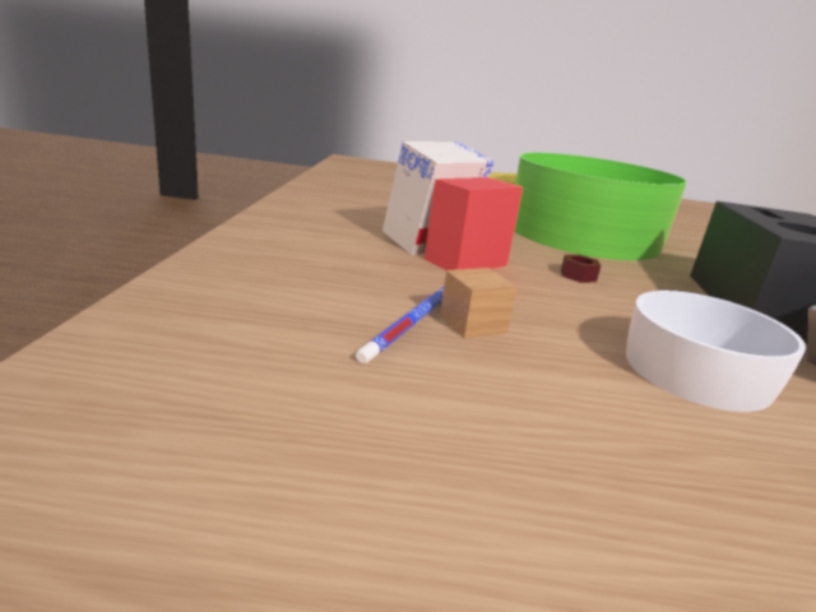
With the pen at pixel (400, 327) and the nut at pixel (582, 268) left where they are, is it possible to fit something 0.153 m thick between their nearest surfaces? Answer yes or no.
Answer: no
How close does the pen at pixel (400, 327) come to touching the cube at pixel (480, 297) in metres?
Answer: 0.005
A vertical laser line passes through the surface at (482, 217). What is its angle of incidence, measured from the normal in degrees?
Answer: 90
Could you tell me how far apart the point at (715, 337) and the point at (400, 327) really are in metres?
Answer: 0.183
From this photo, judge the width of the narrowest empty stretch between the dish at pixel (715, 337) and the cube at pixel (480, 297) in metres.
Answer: 0.062
